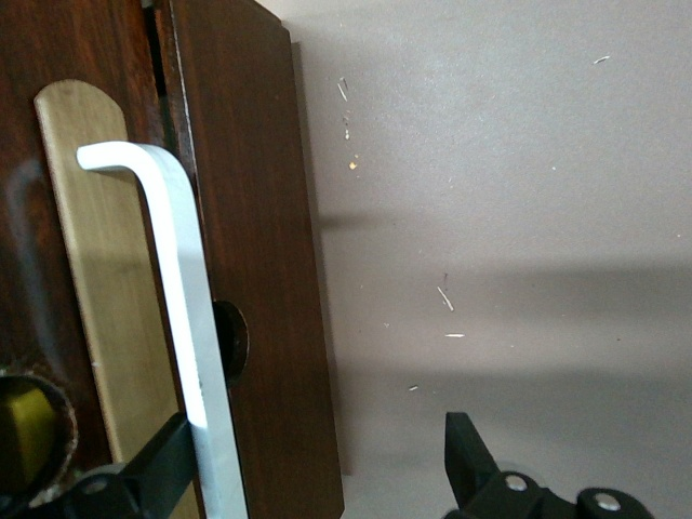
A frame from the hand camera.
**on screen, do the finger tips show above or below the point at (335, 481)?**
above

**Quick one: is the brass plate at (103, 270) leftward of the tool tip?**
yes

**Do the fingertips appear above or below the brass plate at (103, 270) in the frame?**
below

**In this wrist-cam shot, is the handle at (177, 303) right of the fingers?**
no

